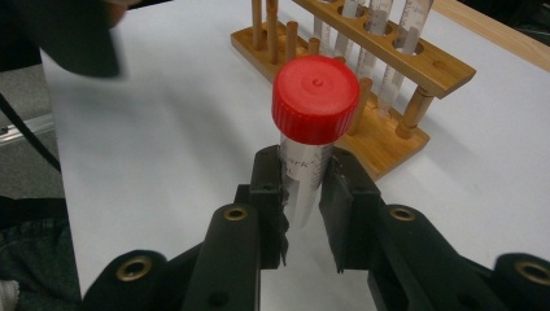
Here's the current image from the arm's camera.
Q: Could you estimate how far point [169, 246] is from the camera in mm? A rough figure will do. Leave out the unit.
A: 202
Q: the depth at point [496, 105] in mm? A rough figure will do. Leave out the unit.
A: 292
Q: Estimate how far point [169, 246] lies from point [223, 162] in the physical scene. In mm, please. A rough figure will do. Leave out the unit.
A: 81
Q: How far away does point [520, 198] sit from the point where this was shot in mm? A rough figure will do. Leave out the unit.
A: 229
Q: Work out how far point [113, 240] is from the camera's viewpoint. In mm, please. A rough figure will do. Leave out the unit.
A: 203
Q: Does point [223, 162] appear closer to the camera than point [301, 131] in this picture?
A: nope
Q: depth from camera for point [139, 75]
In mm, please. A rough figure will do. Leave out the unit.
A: 315
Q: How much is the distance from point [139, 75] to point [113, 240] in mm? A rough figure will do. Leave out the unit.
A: 191
